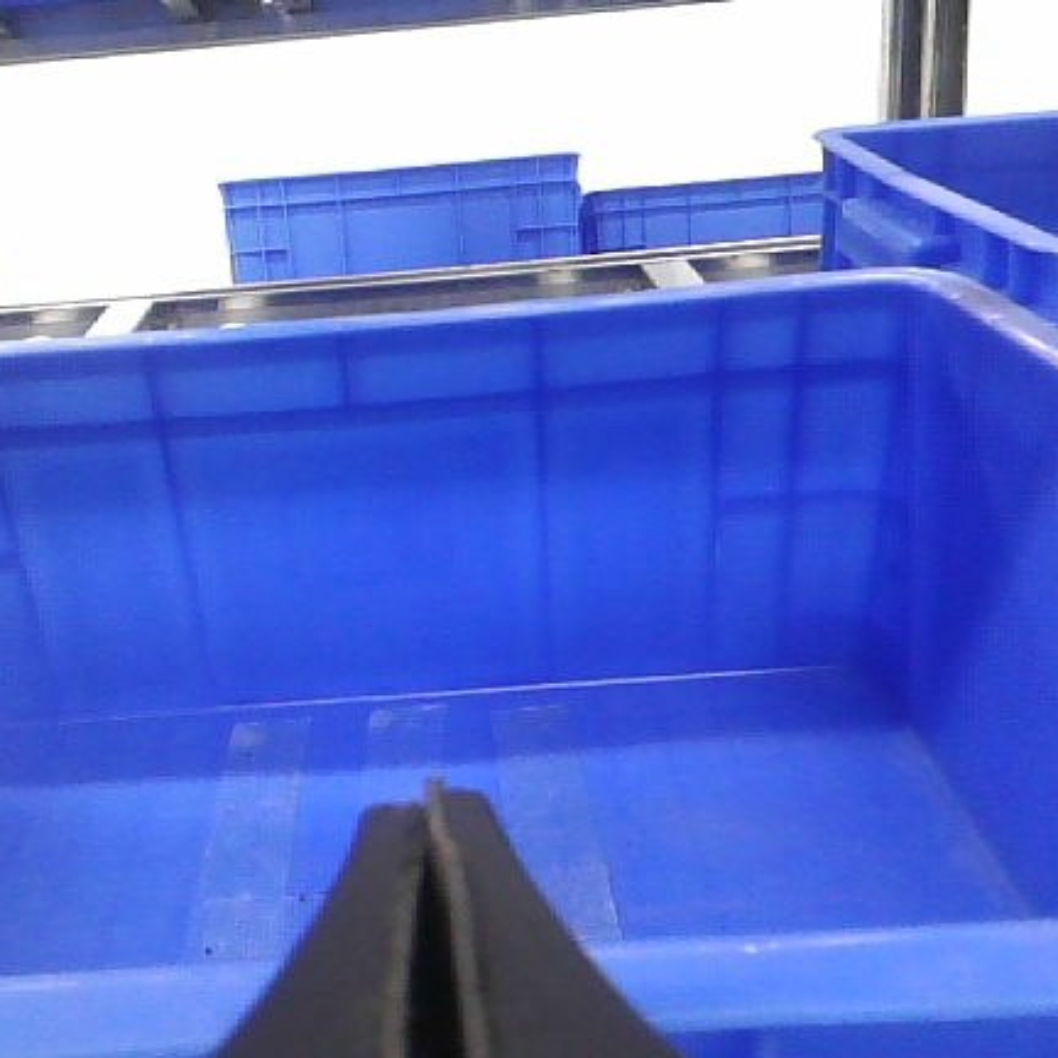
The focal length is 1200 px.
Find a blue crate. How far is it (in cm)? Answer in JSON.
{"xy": [491, 209], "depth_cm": 148.1}
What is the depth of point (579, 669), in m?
0.492
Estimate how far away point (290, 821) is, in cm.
43.8
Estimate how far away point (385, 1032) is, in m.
0.075
